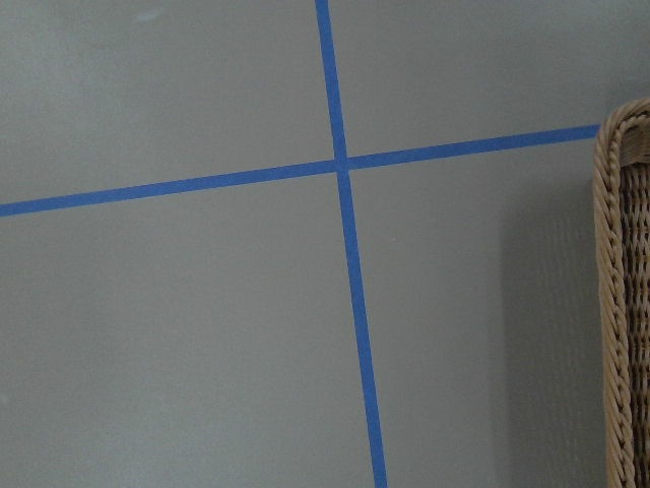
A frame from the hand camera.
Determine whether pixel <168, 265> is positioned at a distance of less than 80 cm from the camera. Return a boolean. true
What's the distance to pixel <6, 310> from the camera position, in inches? 15.8 in
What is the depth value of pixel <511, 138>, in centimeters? 37.0 cm
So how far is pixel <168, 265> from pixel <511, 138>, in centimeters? 29.5 cm
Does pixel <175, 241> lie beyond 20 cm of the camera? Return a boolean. true
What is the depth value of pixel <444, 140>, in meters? 0.374 m
